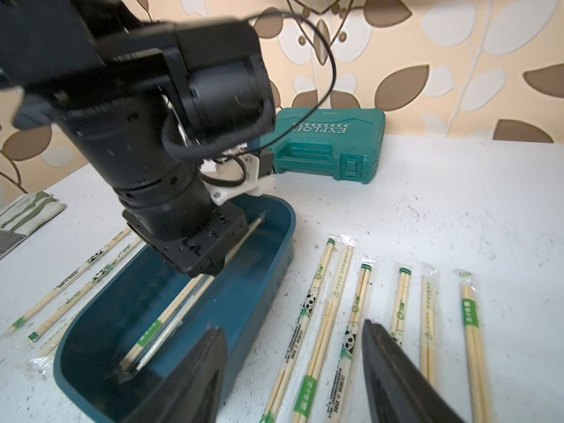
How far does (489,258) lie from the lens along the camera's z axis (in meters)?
0.28

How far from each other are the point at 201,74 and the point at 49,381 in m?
0.35

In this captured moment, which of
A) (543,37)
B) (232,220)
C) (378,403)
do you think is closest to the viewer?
(378,403)

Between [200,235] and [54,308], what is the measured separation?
29.7 cm

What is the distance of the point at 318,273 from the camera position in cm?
30.3

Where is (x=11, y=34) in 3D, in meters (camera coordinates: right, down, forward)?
(-0.107, -0.066, 0.096)

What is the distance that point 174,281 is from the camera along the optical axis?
329 millimetres

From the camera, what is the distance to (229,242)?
0.21m

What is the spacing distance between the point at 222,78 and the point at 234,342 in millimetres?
190

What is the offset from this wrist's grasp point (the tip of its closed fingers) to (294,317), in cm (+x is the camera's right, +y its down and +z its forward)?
(1.1, 6.3, 17.5)

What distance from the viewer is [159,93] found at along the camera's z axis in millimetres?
139

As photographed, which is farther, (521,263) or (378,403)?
(521,263)

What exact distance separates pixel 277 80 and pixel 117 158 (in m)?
0.54

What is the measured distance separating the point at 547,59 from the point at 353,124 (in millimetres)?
315

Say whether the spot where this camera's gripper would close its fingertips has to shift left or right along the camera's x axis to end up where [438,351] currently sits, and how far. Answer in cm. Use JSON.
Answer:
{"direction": "right", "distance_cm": 14.6}

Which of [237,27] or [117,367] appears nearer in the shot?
[237,27]

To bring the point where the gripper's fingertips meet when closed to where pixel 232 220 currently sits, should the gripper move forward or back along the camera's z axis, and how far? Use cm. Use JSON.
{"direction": "forward", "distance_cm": 11.6}

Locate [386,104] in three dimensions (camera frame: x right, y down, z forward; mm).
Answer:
(233, -223, 515)

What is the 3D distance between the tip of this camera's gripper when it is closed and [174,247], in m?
0.14

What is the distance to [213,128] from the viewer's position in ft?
0.47

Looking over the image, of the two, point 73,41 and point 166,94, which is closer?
point 73,41

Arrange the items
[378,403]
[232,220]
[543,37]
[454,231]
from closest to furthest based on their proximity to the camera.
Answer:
[378,403], [232,220], [454,231], [543,37]

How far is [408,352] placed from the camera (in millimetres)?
227

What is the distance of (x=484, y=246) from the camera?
0.29 meters

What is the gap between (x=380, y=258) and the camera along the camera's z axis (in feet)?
1.00

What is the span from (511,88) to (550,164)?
14.3 centimetres

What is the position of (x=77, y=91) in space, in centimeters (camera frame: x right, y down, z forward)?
(-10.3, -5.7, 12.2)
